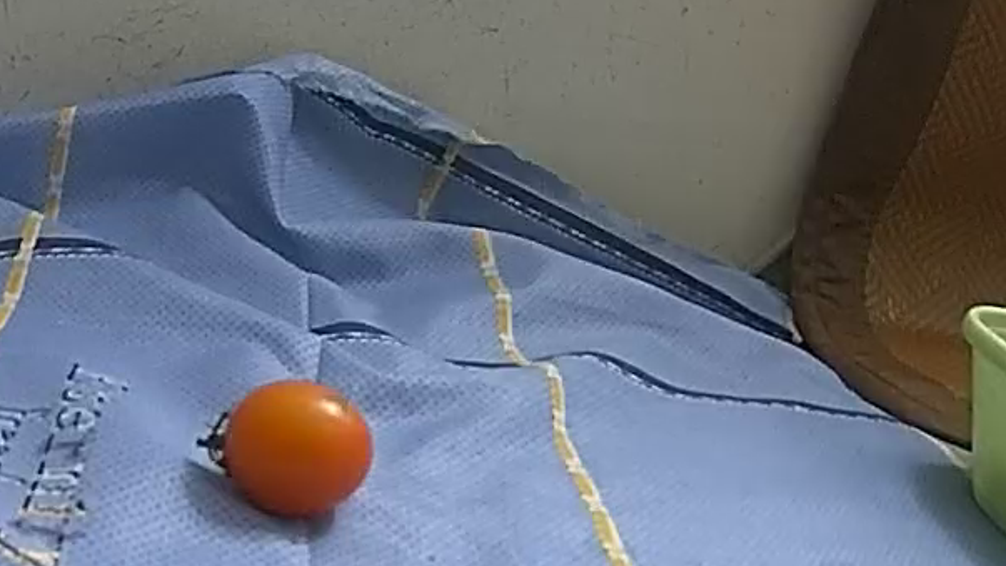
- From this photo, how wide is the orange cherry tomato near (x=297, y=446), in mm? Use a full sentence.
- Measured across, the orange cherry tomato near (x=297, y=446) comes to 30 mm.
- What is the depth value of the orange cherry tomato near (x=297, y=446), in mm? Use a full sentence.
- The depth of the orange cherry tomato near (x=297, y=446) is 255 mm.
